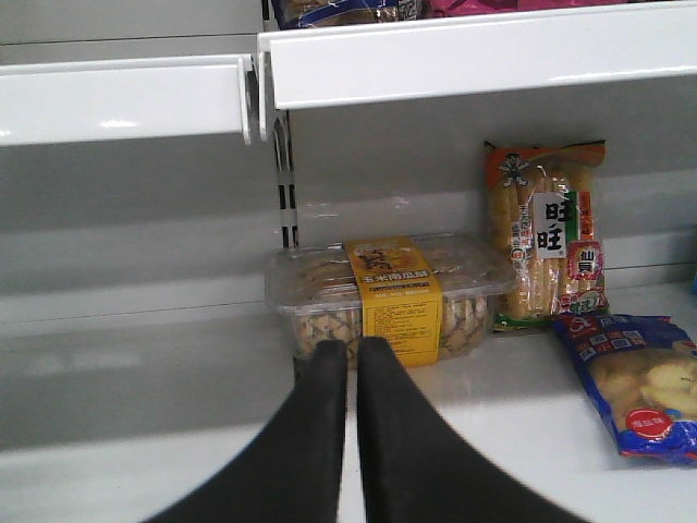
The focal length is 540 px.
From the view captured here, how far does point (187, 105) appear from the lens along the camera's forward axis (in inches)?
8.76

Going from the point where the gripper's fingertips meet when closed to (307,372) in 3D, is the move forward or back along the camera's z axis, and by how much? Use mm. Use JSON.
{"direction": "back", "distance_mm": 21}

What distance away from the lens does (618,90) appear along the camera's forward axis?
597mm

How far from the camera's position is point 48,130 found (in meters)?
0.22

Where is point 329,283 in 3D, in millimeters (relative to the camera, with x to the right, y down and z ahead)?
(-18, 38, 514)

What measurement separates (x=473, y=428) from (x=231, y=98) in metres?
0.34

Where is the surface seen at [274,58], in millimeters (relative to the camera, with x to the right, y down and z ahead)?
(-29, -73, 211)

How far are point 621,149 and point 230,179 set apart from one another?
0.45 m

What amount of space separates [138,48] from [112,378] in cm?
33.2

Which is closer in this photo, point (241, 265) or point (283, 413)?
point (283, 413)

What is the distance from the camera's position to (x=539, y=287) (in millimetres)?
577

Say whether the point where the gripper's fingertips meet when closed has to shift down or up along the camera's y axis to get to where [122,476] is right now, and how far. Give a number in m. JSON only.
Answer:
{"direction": "down", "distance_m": 0.149}

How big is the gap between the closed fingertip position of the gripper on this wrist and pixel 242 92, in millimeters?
143

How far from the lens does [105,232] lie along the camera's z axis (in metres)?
0.59

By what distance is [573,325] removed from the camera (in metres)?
0.54

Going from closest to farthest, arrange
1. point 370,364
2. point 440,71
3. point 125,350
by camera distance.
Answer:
point 370,364
point 440,71
point 125,350

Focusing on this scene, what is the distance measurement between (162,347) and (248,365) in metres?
0.11

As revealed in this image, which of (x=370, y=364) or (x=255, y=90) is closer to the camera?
(x=370, y=364)

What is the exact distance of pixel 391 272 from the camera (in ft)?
1.69

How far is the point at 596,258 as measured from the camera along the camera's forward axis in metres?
0.57

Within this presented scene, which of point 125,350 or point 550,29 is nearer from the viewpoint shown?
point 550,29

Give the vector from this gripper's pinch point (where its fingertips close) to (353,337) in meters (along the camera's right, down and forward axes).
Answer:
(0.005, 0.057, 0.382)

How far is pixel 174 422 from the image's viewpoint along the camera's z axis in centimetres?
47.6

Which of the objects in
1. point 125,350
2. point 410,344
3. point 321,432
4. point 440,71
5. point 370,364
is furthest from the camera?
point 125,350

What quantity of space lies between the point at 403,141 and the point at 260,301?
0.25 meters

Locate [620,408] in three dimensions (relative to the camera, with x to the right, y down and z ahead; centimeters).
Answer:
(20.9, 12.6, 41.8)

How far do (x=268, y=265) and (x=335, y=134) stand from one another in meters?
0.16
